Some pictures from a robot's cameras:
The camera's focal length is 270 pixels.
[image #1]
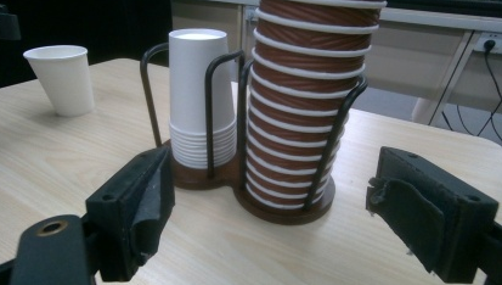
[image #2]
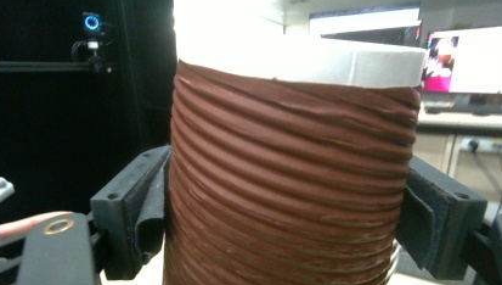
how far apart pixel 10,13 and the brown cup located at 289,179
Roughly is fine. About 1526mm apart.
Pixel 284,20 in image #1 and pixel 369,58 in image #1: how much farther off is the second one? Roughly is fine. 1305mm.
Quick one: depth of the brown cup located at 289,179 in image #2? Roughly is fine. Approximately 56mm.
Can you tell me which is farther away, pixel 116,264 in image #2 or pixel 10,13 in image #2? Pixel 10,13 in image #2 is farther.
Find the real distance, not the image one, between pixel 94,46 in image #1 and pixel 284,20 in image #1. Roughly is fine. Close to 1536mm.
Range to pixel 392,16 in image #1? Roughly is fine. It's 1298mm away.
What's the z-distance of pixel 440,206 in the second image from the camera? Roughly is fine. Maybe 69mm.
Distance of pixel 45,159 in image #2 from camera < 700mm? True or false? false
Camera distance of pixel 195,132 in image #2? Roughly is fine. Estimated at 61mm.
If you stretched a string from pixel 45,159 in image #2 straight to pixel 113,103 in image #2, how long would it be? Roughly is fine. About 425mm apart.
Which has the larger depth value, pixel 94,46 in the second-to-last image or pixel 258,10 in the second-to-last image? Pixel 94,46 in the second-to-last image is further.
